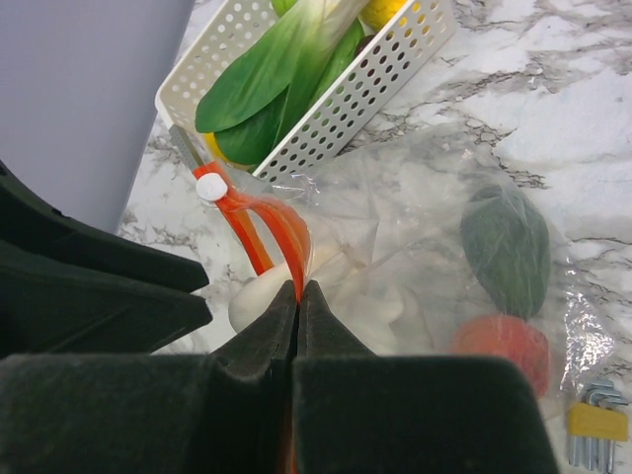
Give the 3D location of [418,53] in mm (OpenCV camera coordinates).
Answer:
(95, -176, 365)

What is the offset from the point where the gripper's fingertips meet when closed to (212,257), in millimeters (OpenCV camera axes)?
(-126, 3, 335)

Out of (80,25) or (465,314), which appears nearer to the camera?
(465,314)

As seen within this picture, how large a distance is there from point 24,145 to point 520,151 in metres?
0.61

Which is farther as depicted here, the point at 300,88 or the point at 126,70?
the point at 126,70

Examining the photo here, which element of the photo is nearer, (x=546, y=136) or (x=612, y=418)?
(x=612, y=418)

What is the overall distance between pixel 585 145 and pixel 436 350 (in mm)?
200

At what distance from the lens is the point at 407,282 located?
34.7cm

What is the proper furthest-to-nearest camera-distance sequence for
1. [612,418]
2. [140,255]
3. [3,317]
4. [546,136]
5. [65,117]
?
[65,117]
[546,136]
[612,418]
[140,255]
[3,317]

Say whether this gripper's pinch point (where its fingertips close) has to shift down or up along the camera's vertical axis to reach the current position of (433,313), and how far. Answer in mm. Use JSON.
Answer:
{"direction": "down", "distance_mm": 45}

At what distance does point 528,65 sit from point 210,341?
1.416ft

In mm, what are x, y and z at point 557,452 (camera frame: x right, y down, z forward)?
(170, 152, 272)

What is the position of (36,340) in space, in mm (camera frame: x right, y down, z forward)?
(-114, 41, 155)

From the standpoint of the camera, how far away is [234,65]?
0.36 m

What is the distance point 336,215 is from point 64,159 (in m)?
0.44

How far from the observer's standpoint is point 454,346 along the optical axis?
319 mm

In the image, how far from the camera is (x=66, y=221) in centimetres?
19.2

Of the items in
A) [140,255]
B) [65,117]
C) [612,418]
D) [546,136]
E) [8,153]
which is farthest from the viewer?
[65,117]

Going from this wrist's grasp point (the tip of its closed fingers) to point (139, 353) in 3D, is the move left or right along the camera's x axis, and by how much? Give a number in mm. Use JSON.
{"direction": "left", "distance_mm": 75}

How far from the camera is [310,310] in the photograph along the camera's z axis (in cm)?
11.0

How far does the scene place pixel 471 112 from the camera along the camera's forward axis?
35.0 centimetres

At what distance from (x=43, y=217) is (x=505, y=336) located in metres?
0.31

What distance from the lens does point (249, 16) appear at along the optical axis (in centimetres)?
45.2

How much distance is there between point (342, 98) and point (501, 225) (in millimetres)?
177

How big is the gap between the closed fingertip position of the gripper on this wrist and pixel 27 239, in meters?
0.14

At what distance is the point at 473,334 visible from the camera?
1.025 feet

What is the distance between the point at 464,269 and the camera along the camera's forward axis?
33.0 centimetres
